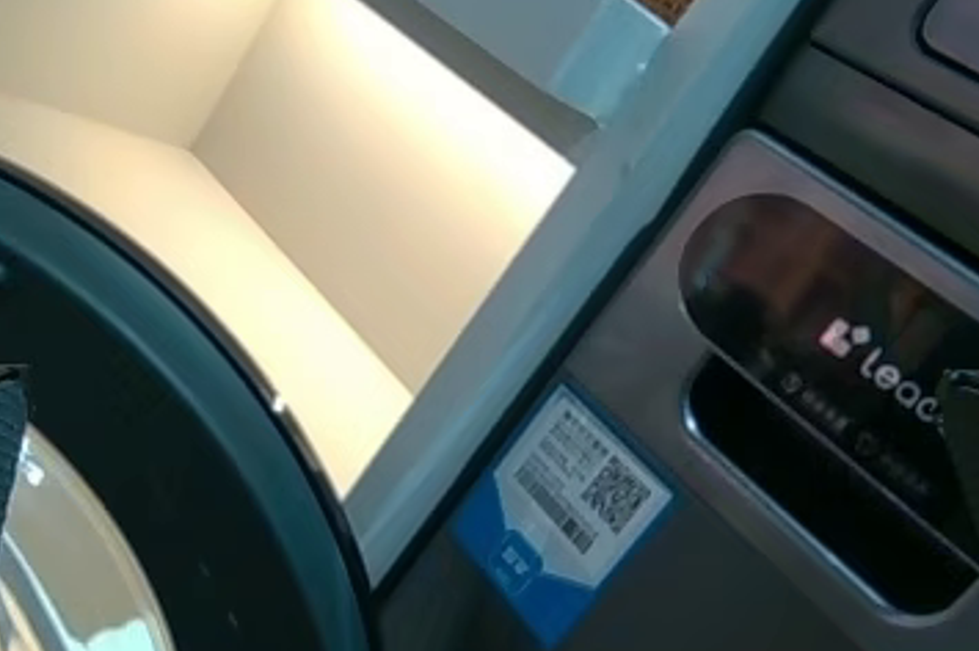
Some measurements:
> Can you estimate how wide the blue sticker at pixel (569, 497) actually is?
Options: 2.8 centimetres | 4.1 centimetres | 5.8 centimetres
5.8 centimetres
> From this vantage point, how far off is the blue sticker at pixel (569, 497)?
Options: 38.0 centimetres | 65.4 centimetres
38.0 centimetres
